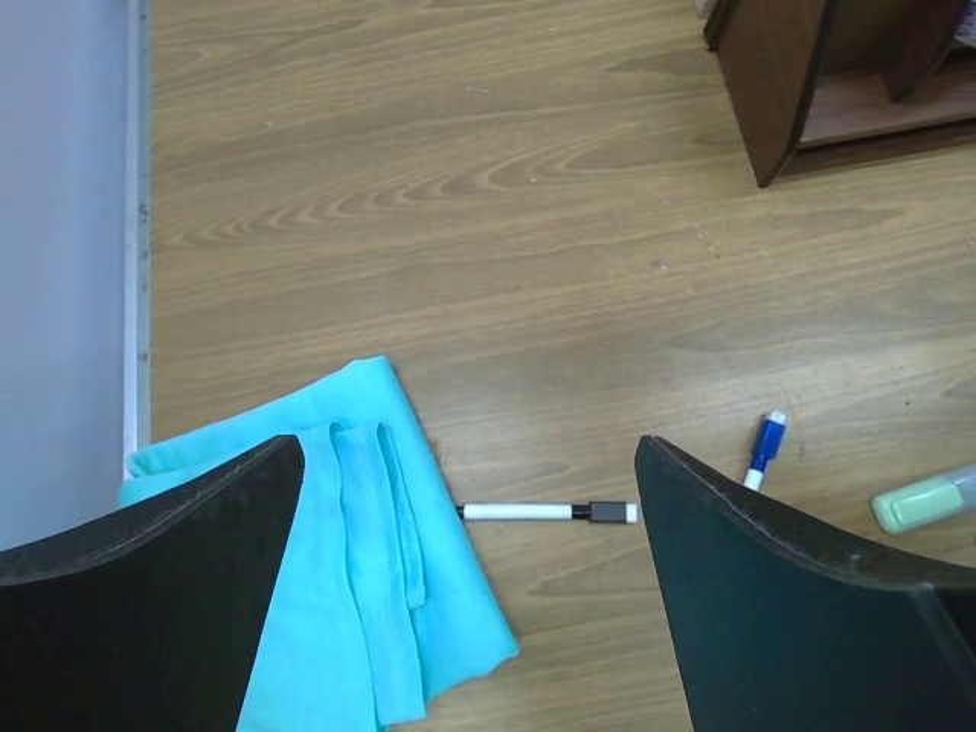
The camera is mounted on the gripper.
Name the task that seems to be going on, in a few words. Picking up a marker
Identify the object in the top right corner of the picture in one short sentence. It is part of a dark brown wooden shelf or organizer.
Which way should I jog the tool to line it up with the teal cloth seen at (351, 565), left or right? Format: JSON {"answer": "left"}
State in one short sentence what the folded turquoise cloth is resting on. The cloth is resting on a wood-grain surface.
